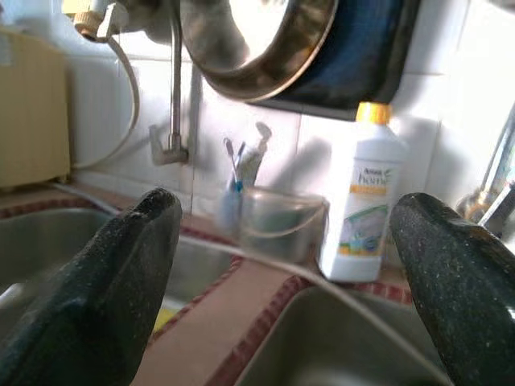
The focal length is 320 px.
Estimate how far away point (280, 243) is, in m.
0.429
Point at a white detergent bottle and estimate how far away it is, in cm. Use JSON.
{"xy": [352, 248], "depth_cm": 41.1}
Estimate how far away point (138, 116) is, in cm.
58.0
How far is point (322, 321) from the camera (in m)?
0.429
